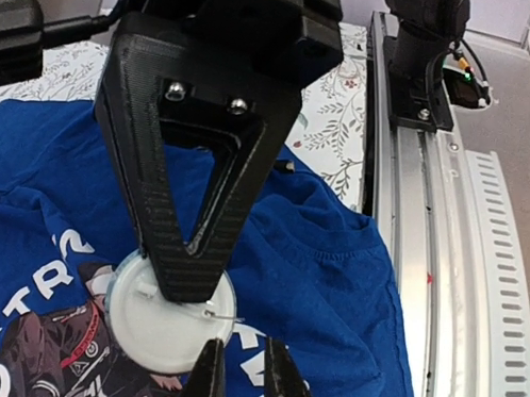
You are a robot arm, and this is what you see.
Determine, in the wrist camera frame, whether the TCP must shift up or down to point straight at the T-shirt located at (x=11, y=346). -> Down
Can you see if the T-shirt is left of the fingertips? -> Yes
How much distance separates the camera from the T-shirt? -> 19.3 cm
